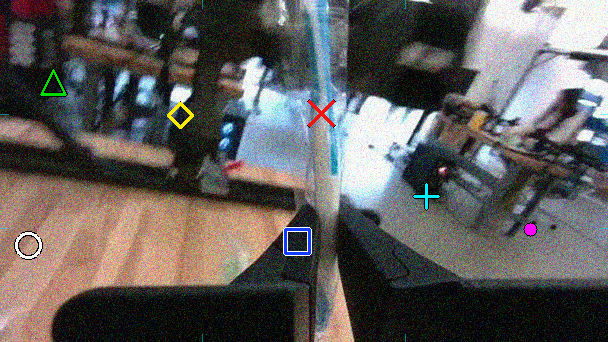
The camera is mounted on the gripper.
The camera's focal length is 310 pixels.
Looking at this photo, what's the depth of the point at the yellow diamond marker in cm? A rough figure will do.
52 cm
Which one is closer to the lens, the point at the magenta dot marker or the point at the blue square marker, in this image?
the point at the blue square marker
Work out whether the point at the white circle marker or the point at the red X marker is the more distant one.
the point at the white circle marker
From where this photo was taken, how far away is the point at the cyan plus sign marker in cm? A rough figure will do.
324 cm
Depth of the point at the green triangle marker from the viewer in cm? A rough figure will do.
142 cm
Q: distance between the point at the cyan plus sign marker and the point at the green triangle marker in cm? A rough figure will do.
313 cm
